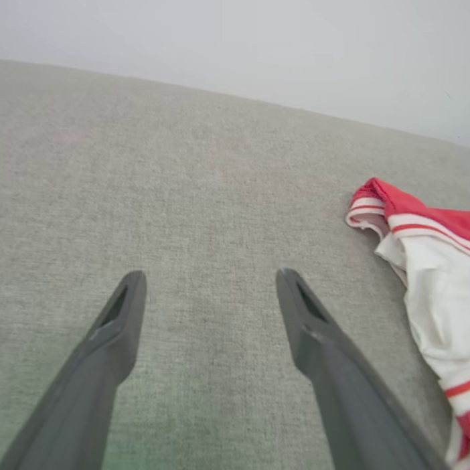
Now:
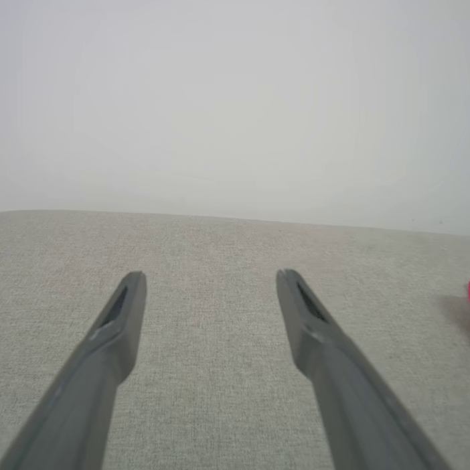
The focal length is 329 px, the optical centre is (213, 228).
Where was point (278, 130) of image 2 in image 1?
out of view
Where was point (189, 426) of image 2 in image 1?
[239, 400]
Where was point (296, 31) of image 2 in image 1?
out of view
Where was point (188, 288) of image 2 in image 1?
[221, 187]
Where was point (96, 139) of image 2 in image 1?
out of view
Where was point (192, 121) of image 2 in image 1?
out of view
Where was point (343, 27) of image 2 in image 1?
out of view
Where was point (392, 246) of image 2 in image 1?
[469, 160]
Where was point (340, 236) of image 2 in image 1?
[406, 139]
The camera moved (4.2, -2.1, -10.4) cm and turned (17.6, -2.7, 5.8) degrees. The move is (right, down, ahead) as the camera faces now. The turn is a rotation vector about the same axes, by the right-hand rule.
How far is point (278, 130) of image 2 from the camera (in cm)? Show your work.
In image 1: out of view, so can't triangulate
Estimated depth ~ 62.7 cm
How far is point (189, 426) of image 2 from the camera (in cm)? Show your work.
In image 1: (239, 400)
Lens distortion: small
Without the rotation = (239, 400) rotated by (-17.6, 2.7, -5.8) degrees = (291, 555)
Disparity in y = 555 - 426 = 129 px
Pixels from centre = 555 - 228 = 327 px
Depth = (focal length * move down - pixels from centre * move ahead) / disparity = (329 * (-2.1) - 327 * (-10.4)) / 129 = (-690.9 - (-3400.8)) / 129 = 2709.9 / 129 = 21.0 cm
